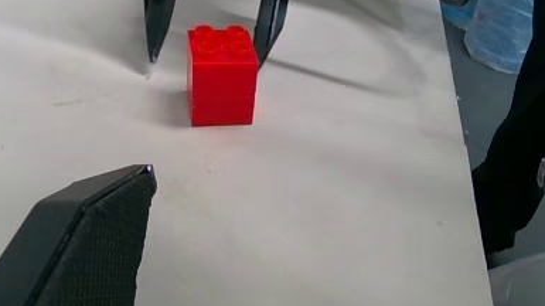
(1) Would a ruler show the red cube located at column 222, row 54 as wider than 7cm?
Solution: nope
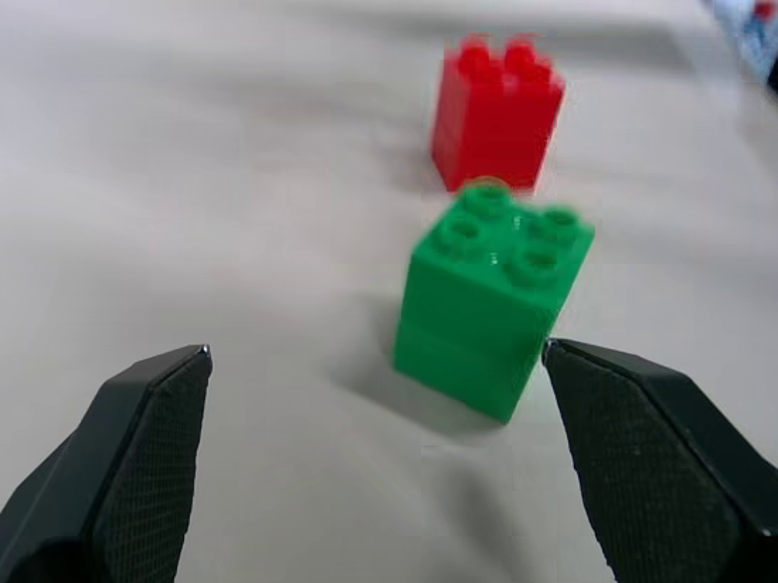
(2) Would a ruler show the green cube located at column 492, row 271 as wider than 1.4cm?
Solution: yep
